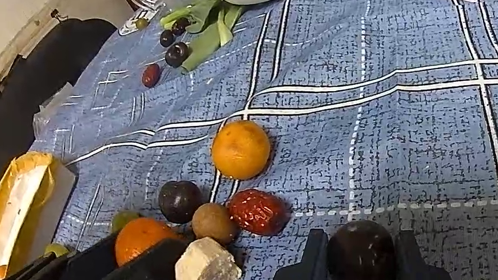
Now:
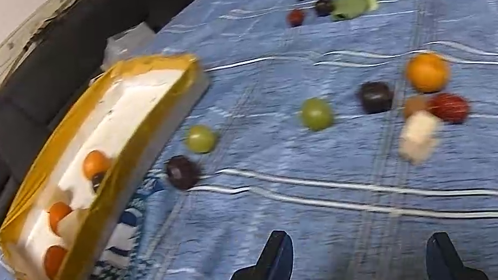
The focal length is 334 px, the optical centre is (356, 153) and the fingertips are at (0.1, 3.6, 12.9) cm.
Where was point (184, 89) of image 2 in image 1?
[48, 196]
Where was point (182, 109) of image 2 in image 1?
[51, 217]
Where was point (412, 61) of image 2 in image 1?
[213, 138]
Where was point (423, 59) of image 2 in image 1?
[222, 136]
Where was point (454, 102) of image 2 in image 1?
[259, 204]
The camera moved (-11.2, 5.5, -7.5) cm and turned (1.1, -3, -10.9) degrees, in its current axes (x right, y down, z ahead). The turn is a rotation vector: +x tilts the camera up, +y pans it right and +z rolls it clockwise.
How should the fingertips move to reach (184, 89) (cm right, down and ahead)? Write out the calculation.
In image 1: (48, 196)
Lens distortion: too large to triangulate
Depth by eye ≈ 30.2 cm
Right of the camera ≈ -17.5 cm
Down from the camera ≈ -6.4 cm
Offset = (right, down, depth) - fingertips = (-17.5, -6.4, 30.2) - (0.1, 3.6, 12.9) = (-17.6, -10.0, 17.3) cm
Is that point where the fingertips would close? no
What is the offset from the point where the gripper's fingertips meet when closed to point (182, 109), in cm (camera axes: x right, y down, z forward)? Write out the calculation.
In image 1: (51, 217)
Lens distortion: too large to triangulate
Depth by eye ≈ 30.3 cm
Right of the camera ≈ -17.7 cm
Down from the camera ≈ -4.4 cm
Offset = (right, down, depth) - fingertips = (-17.7, -4.4, 30.3) - (0.1, 3.6, 12.9) = (-17.8, -8.0, 17.4) cm
Is that point where the fingertips would close? no
